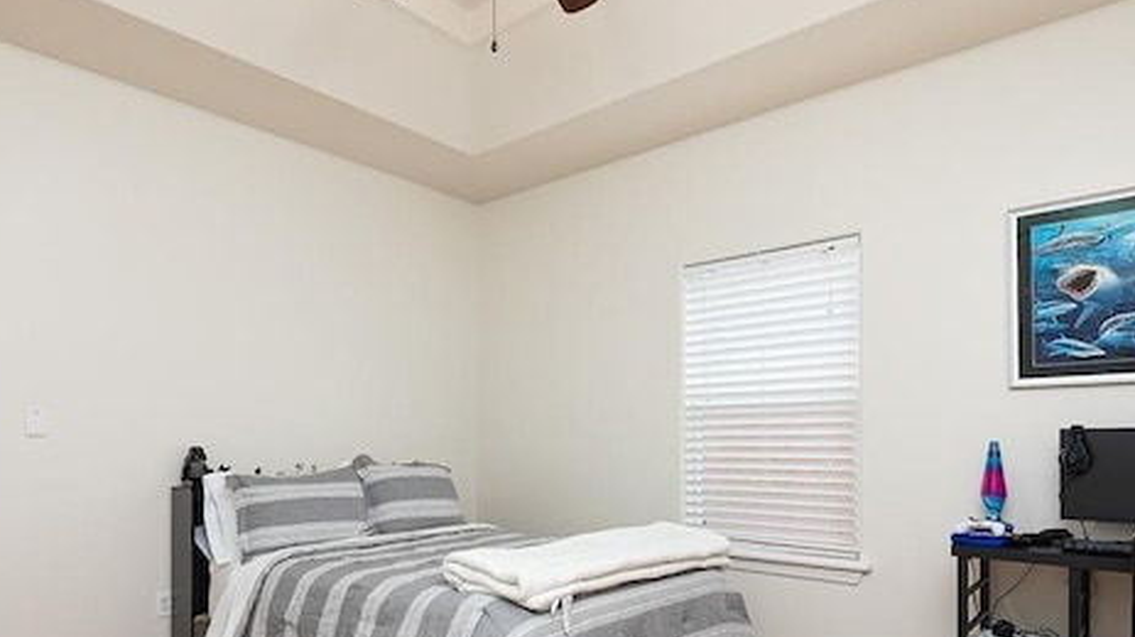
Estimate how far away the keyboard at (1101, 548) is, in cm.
255.3
